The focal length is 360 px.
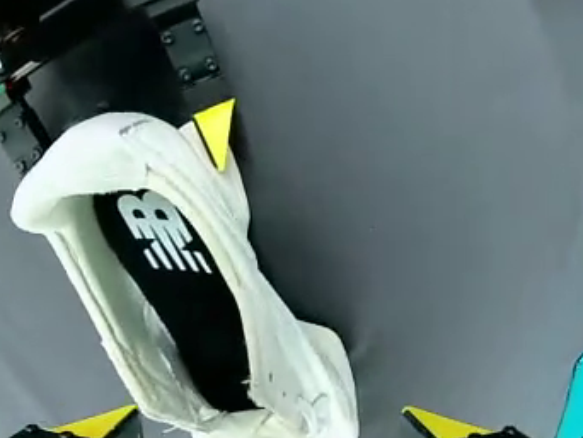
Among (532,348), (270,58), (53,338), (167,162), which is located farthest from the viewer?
(532,348)

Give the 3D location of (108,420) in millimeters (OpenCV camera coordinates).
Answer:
(-53, 56, 81)

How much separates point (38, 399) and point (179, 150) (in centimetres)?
28.4

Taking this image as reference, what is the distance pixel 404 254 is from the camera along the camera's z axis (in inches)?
9.30

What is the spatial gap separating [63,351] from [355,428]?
0.236 m

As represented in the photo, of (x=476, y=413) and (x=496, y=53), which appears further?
(x=476, y=413)

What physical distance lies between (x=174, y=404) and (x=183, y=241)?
0.084m

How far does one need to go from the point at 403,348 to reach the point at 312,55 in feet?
0.717

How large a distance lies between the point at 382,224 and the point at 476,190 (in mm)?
75

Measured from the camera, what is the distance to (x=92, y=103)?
0.631 feet

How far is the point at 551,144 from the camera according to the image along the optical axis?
22.4 cm

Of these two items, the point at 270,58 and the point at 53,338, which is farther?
the point at 53,338

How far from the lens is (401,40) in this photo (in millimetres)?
200

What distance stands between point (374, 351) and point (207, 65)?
0.224 metres

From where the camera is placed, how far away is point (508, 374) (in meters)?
0.279

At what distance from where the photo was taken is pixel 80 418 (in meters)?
0.250

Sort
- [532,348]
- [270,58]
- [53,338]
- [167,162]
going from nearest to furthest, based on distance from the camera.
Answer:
[167,162] < [270,58] < [53,338] < [532,348]

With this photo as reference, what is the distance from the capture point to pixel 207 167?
0.169 m

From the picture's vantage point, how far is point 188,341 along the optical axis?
20.3 cm

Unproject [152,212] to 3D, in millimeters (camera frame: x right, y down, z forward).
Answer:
(-72, -5, 177)

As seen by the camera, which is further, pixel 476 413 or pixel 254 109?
pixel 476 413

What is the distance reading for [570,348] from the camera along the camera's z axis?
0.926ft

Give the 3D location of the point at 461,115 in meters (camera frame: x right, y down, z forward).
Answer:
(0.112, -0.073, 0.215)
